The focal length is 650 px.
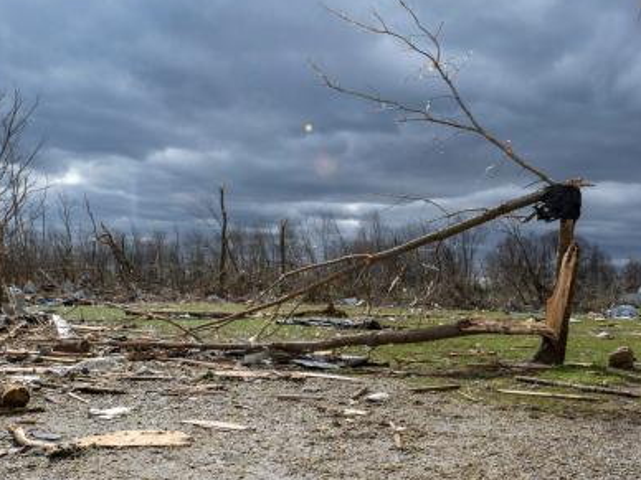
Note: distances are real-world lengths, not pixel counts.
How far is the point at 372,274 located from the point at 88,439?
68.3 ft

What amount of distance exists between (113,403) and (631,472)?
212 inches

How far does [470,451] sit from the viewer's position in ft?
17.1

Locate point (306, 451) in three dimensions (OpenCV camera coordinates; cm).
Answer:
(-10, 180, 536)

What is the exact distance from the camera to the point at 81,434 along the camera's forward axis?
5.89 m

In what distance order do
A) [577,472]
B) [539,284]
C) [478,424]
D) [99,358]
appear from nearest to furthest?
[577,472] → [478,424] → [99,358] → [539,284]

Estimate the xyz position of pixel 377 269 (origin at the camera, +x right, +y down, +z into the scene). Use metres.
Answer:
(2.50, 1.38, 27.22)

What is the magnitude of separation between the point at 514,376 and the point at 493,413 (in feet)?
8.32

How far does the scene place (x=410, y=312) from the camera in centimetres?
2280

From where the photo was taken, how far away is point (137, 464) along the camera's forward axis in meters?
4.99

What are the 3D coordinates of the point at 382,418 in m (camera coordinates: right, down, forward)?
(0.66, 1.87, 6.54)

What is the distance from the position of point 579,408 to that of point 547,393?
85cm

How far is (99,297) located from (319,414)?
27.2 meters

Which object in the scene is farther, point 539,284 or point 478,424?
point 539,284

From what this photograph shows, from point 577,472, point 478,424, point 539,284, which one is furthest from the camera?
point 539,284

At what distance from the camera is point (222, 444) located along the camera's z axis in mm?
5578

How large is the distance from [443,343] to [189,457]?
8884 mm

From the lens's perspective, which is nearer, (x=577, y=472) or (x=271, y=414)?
(x=577, y=472)

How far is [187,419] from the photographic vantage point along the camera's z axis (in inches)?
256

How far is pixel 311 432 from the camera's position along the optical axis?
600cm

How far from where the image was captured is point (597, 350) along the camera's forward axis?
12453 mm

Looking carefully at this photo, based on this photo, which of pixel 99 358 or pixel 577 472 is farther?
pixel 99 358

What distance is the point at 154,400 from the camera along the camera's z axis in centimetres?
749
